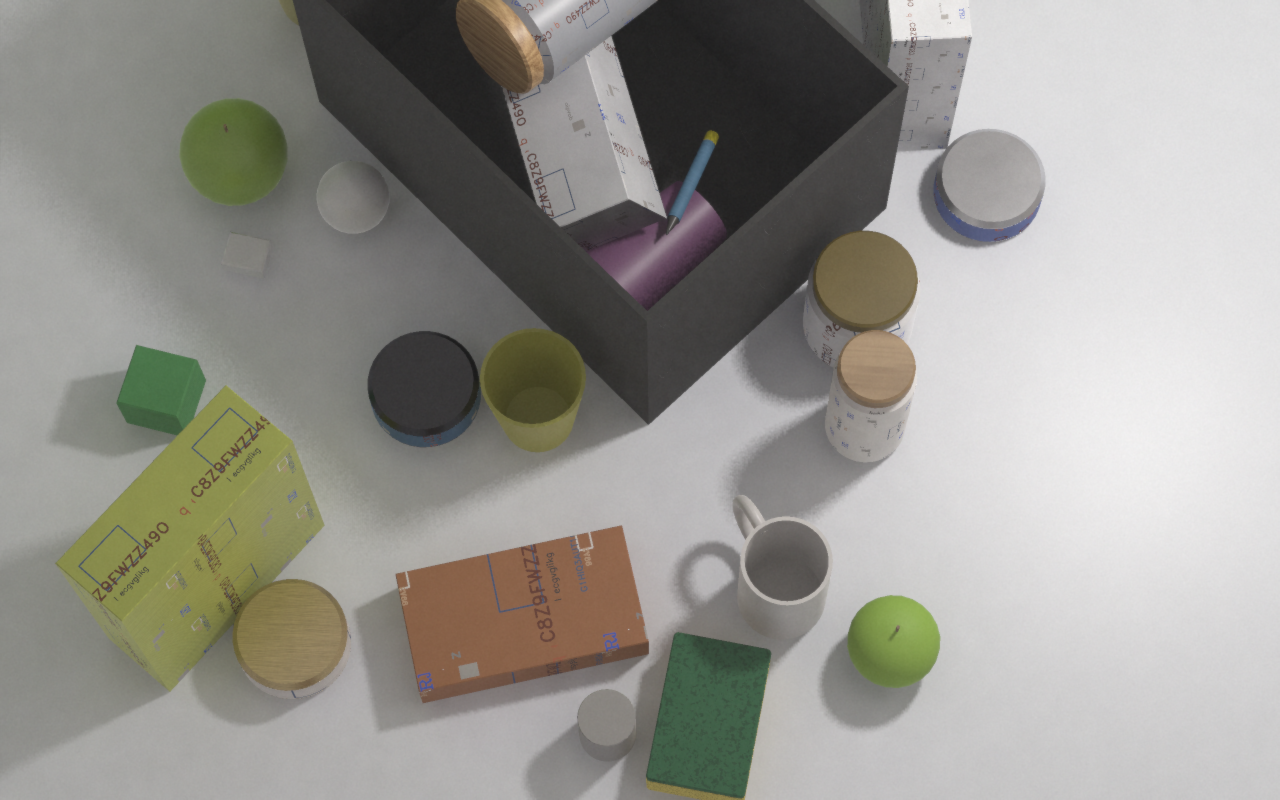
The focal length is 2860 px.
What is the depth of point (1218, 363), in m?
2.21
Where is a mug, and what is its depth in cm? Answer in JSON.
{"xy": [781, 572], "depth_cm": 214.9}
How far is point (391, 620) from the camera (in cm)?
214.3
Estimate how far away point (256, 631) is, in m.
2.10
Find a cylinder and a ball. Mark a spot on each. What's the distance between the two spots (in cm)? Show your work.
Cylinder: at (607, 725), depth ≈ 206.2 cm
Ball: at (353, 197), depth ≈ 219.9 cm
Gap in the image plane ≈ 43.8 cm
Depth gap = 219.9 − 206.2 = 13.7 cm
Total distance = √(gap in the image plane² + depth gap²) = √(43.8² + 13.7²) = 45.9 cm
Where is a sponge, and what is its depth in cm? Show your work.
Location: (708, 718)
Edge pixels: (659, 710), (757, 728)
Size in pixels = √((757 − 659)² + (728 − 710)²) = 100 px
Real size ≈ 7.3 cm
Depth = focal length × real size / size in pixels = 2860 × 7.3 / 100 = 208.8 cm
